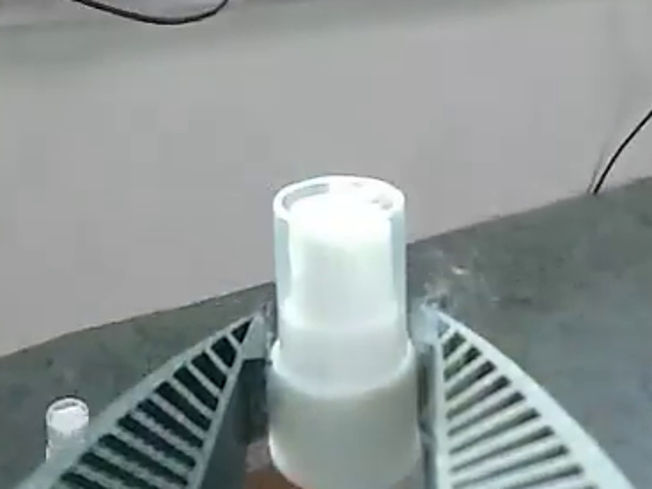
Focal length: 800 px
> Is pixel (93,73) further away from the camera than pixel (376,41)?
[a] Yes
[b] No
[b]
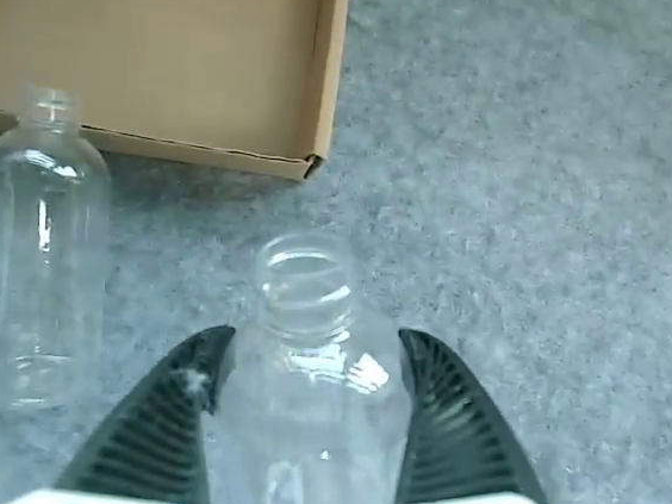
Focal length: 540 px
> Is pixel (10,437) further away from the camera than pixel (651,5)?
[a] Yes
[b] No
[b]
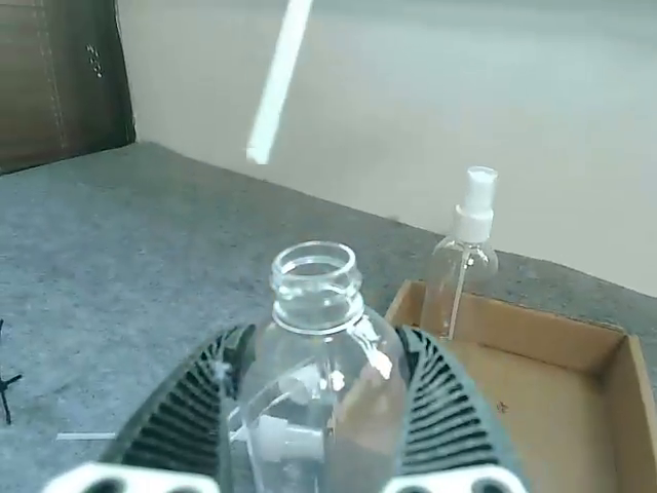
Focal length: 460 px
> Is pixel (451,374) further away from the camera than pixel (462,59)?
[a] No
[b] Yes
[a]
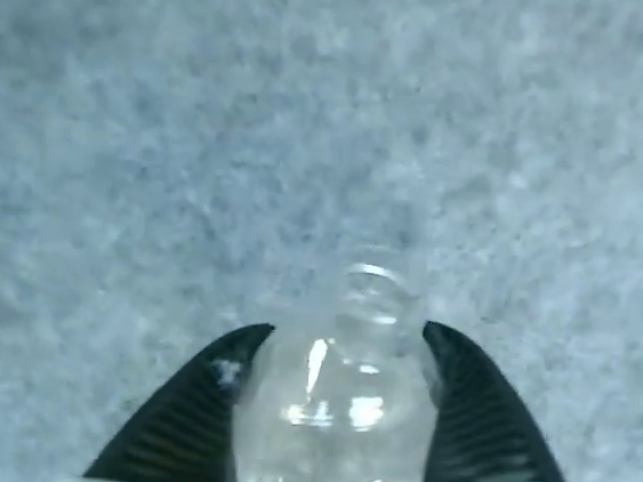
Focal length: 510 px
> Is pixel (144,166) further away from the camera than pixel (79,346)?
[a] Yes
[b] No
[b]
